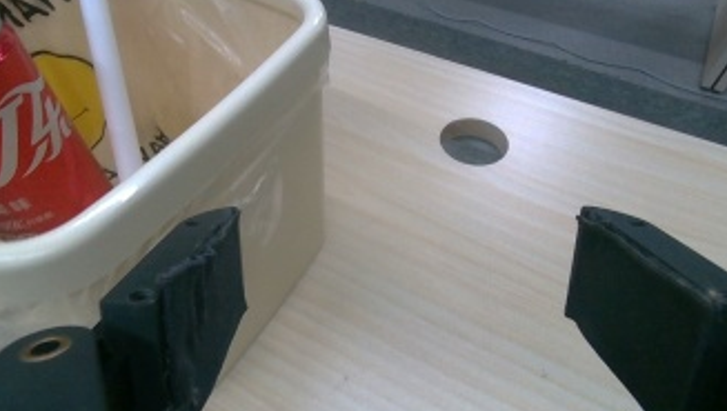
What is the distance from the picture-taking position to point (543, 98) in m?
0.39

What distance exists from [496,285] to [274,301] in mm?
127

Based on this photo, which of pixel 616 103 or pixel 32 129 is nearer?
pixel 32 129

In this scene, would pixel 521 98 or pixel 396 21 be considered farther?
pixel 396 21

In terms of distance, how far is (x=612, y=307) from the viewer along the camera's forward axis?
0.08m

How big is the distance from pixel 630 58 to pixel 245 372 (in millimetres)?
1619

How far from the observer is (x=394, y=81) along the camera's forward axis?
401 mm

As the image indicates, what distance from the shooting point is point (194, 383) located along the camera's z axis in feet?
0.24

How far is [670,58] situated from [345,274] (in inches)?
63.86

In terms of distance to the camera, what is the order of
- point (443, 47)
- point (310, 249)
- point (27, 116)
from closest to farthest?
point (27, 116) < point (310, 249) < point (443, 47)

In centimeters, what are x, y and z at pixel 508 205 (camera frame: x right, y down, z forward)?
(9.5, 0.0, 31.8)

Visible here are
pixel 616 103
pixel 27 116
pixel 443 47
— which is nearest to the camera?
pixel 27 116

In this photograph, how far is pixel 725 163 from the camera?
13.55 inches

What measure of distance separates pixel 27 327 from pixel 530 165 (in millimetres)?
301

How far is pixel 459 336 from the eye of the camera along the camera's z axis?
0.861 feet

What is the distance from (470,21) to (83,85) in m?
1.54

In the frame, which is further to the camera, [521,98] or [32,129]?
[521,98]

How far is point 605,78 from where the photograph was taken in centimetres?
142.8

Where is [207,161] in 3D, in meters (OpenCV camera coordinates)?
(-0.049, -0.014, 0.153)

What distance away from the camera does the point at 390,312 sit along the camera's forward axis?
271 millimetres

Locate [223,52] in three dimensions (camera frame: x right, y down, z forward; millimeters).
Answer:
(-72, -79, 246)

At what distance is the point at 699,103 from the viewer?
1368 mm

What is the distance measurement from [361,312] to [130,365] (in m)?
0.21
